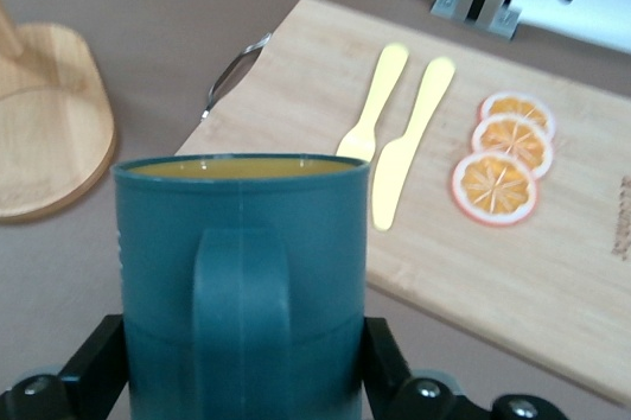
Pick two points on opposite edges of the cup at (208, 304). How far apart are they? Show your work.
True span ~ 6.6 cm
Edges: (123, 304), (363, 304)
Span in pixels = 363 - 123 = 240 px
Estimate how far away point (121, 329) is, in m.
0.144
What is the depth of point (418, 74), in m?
0.388
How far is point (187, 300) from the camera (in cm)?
10.9
